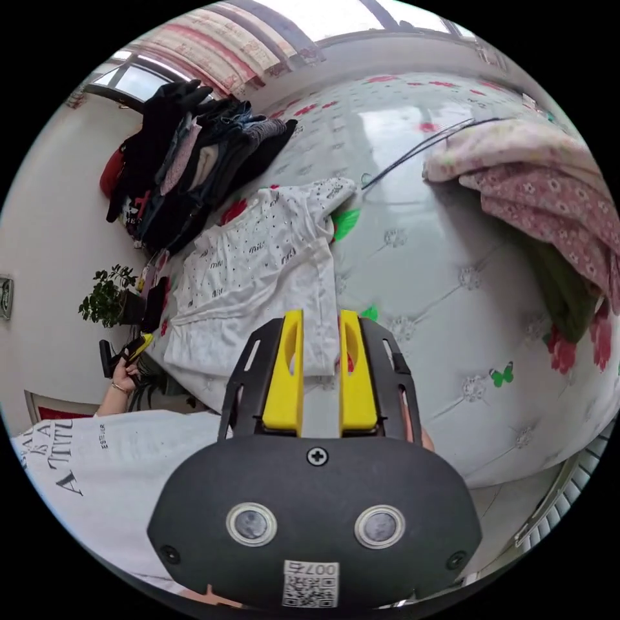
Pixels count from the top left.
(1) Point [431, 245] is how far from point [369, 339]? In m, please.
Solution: 0.201 meters
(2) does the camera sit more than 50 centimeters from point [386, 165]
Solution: no
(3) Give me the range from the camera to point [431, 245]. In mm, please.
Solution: 201 millimeters
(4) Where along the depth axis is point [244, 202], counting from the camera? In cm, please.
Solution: 47.2 centimeters
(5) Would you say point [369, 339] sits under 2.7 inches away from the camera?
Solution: no
